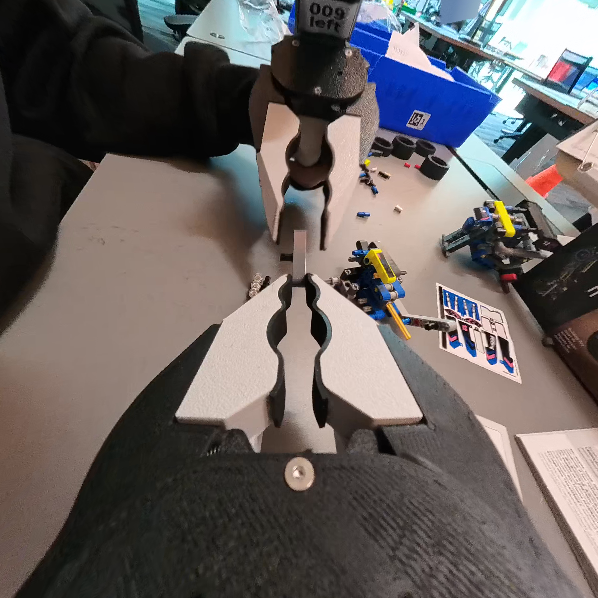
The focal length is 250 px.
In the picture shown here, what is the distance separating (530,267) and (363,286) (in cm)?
29.9

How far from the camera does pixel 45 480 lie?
0.115 metres

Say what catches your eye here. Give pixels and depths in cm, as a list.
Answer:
- bench (135,258): 19.5 cm
- blue-yellow subassembly (377,284): 20.3 cm
- grey beam (299,258): 15.1 cm

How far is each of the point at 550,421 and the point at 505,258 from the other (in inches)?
7.14

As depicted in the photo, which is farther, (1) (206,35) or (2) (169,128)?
(1) (206,35)

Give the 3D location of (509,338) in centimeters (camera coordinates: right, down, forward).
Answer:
(21.1, 3.9, 25.1)

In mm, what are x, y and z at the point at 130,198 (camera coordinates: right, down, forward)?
(-155, -92, 230)

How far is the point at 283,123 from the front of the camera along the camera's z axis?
18.4 cm

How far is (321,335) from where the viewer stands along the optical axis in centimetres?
10.4

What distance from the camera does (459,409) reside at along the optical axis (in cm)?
6.6

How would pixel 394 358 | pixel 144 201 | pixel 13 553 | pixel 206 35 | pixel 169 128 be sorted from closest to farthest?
1. pixel 394 358
2. pixel 13 553
3. pixel 144 201
4. pixel 169 128
5. pixel 206 35

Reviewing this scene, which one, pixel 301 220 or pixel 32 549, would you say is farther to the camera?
pixel 301 220

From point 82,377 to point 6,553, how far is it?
2.80 inches

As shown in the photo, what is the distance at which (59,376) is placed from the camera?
13.9cm

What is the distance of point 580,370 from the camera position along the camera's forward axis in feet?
0.780

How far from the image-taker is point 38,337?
147mm

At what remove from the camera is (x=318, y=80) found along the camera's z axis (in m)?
0.185

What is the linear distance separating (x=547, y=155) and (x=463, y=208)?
2.472 metres
